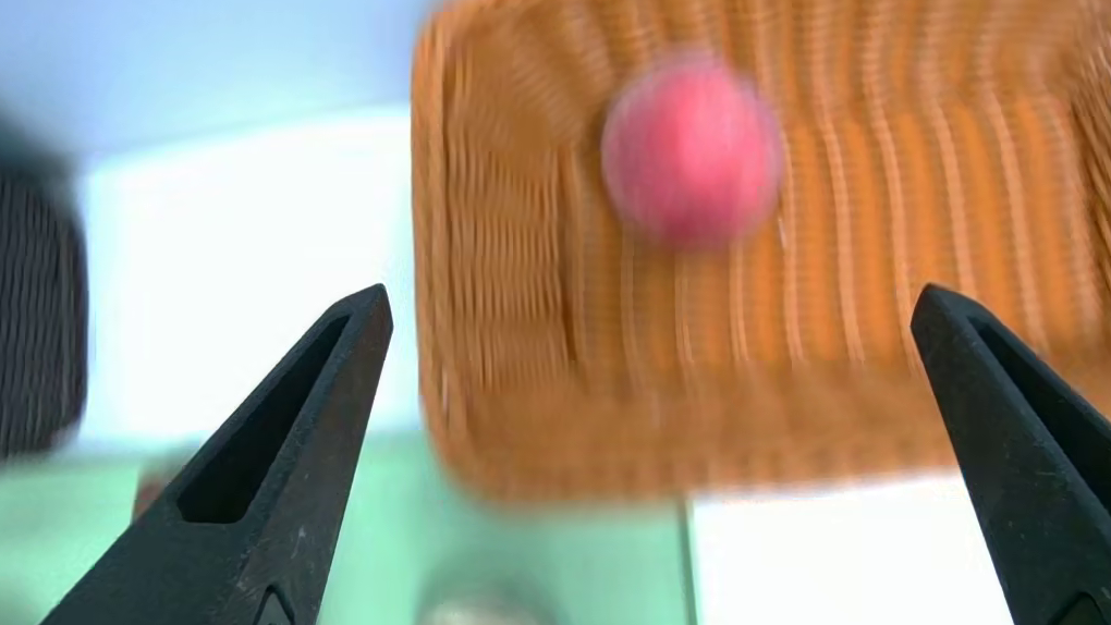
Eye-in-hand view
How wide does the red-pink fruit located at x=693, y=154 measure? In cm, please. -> 6.7 cm
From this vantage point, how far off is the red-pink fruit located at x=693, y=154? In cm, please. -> 24.6 cm
